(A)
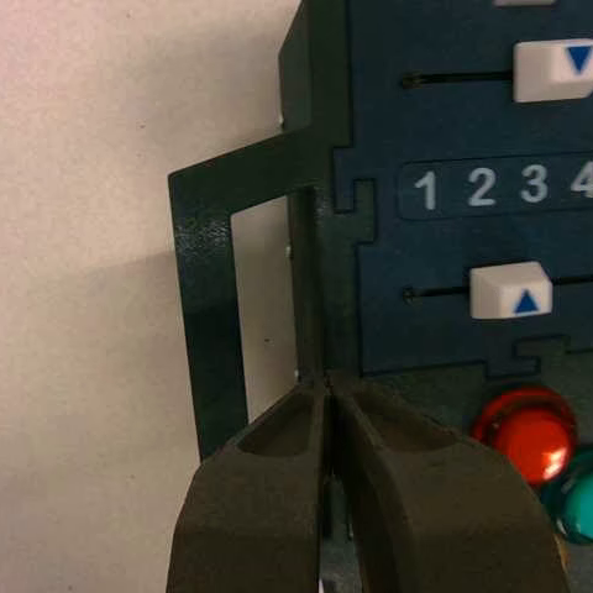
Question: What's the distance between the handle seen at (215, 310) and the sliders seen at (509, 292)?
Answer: Looks like 0.077 m.

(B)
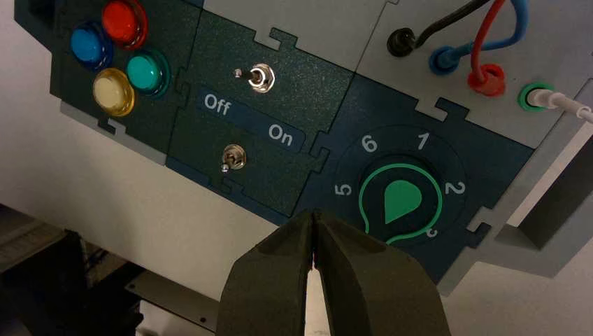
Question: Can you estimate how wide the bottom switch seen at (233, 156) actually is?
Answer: Best guess: 0.015 m.

